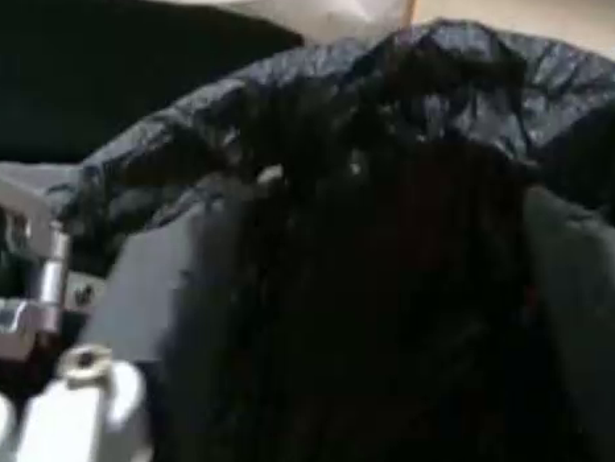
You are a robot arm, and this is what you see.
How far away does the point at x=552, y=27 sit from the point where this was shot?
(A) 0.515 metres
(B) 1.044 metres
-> A
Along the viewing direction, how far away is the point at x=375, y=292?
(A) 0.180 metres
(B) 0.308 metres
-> B
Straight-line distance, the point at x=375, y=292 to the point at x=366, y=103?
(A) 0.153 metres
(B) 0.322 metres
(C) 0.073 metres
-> C
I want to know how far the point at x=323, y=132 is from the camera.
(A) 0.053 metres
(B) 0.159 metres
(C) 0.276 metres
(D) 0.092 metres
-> C
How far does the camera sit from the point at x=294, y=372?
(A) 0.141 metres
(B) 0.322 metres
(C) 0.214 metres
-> B
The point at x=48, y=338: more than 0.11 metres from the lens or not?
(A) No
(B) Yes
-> B
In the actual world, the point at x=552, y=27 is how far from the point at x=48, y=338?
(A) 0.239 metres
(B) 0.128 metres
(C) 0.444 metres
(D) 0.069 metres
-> C
